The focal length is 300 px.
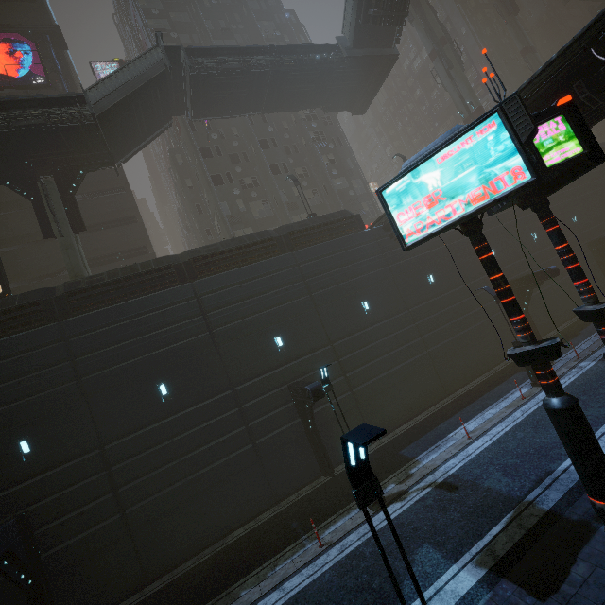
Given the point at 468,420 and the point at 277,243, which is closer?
the point at 468,420

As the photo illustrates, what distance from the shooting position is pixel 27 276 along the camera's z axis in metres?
23.7

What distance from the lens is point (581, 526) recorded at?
7504 millimetres

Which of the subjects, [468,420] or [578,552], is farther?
[468,420]

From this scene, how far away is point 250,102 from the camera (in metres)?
24.7

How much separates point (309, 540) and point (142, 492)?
7523 millimetres

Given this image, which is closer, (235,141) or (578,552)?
(578,552)

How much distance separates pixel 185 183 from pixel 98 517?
96.7 feet

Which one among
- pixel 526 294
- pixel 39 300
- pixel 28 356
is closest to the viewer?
pixel 28 356

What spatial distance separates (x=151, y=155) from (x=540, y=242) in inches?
2922

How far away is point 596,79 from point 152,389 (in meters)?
20.6

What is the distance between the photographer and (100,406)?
1363 centimetres

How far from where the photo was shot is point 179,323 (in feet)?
50.3

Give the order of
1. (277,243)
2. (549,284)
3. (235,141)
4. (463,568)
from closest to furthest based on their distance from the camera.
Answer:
(463,568), (277,243), (549,284), (235,141)

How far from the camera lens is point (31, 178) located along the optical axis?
18.1 metres

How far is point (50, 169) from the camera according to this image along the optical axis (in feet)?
64.0

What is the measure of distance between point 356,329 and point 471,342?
871 centimetres

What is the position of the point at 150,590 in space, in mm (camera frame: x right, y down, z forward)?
(-6121, 11612, 12203)

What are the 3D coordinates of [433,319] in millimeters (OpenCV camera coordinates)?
(8677, 1159, 20047)

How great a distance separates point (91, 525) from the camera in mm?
12414

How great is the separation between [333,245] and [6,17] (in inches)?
1507

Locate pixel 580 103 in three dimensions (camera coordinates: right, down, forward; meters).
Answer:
(9.56, -6.83, 10.38)

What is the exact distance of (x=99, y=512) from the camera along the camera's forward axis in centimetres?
1259
